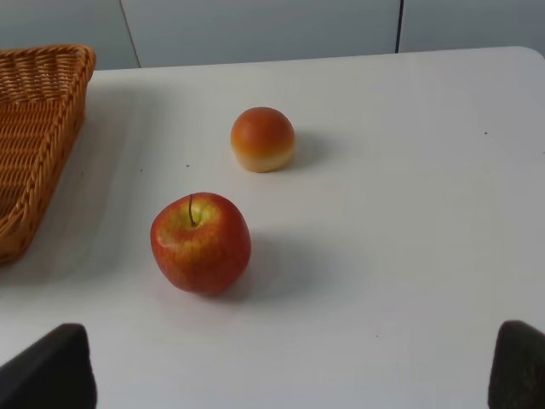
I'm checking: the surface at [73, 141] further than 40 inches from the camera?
No
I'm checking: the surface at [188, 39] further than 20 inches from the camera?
Yes
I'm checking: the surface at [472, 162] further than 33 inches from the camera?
No
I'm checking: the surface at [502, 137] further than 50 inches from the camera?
No
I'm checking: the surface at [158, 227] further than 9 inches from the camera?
Yes
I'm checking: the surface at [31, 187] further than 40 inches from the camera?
No
